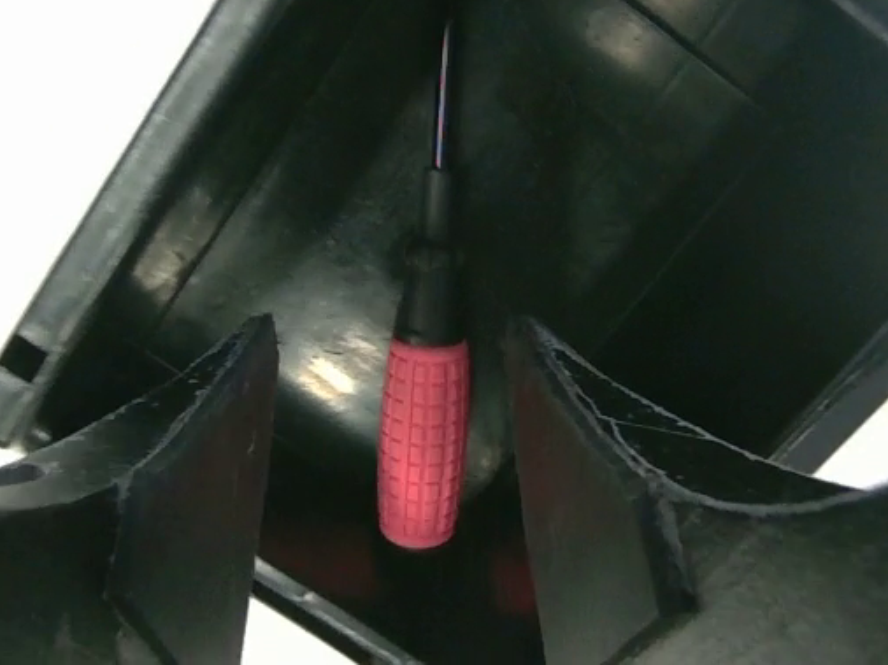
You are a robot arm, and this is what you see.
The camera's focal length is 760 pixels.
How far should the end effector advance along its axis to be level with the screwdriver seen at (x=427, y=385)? 1.0 cm forward.
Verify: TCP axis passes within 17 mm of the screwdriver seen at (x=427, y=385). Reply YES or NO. NO
